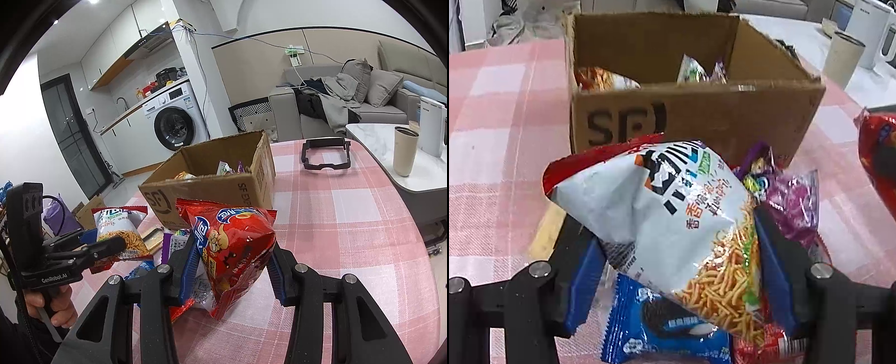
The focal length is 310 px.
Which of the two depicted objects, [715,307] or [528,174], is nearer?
[715,307]

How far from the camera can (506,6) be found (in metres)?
1.940

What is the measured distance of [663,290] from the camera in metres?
0.098

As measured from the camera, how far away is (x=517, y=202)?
29.6 centimetres

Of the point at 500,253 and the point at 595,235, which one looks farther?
the point at 500,253

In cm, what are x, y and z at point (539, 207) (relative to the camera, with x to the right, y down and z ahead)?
(-13.8, 3.1, 29.7)

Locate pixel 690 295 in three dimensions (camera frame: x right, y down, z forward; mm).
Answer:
(6, 37, 95)

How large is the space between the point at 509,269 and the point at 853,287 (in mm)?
271

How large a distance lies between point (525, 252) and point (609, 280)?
0.277ft

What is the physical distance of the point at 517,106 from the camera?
0.401m

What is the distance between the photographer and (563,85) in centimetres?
45.1

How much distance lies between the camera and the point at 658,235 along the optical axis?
0.099 metres

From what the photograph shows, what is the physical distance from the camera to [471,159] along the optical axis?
0.321 metres

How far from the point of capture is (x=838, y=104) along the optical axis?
1.777ft

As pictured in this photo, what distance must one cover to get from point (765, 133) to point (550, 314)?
11.83 inches

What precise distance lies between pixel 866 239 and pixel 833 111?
11.58 inches

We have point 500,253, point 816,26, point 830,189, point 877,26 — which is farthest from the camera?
point 816,26

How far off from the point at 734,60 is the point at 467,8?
73.53 inches

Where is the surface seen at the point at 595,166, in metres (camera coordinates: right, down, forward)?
(-0.025, -0.005, 0.097)

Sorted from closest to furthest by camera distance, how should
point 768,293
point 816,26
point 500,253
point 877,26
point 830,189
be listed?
point 768,293
point 500,253
point 830,189
point 877,26
point 816,26

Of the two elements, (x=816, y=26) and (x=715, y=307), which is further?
(x=816, y=26)

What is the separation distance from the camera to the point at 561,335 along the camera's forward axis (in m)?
0.071

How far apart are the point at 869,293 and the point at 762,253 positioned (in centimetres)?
3.9
